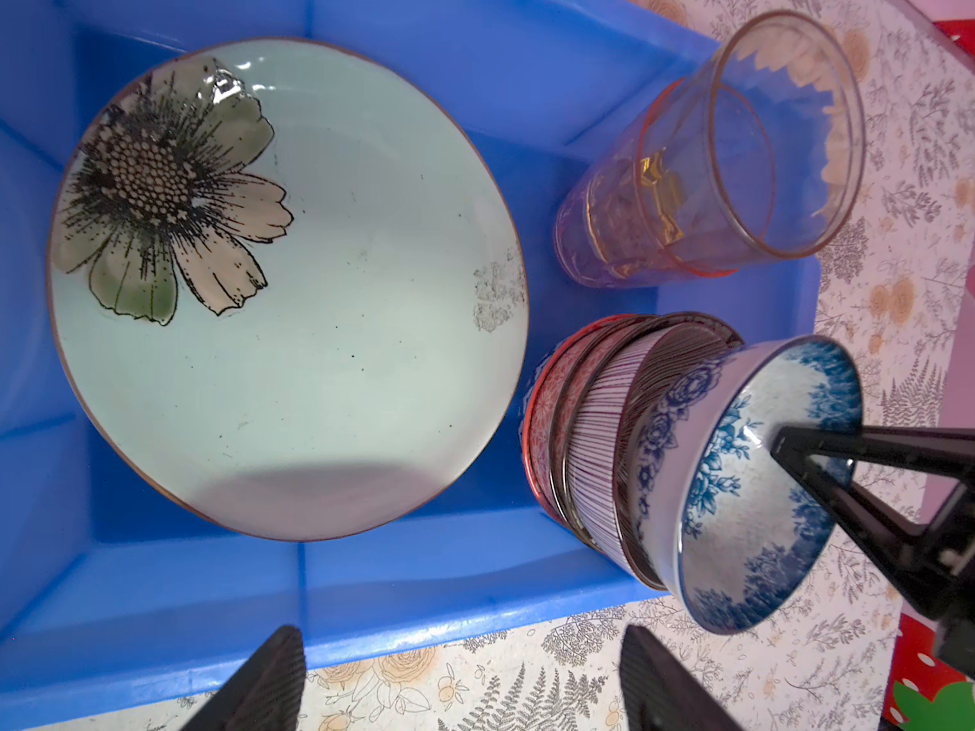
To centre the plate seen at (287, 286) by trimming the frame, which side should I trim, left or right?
right

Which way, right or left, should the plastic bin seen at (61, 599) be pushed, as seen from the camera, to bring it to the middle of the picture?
right

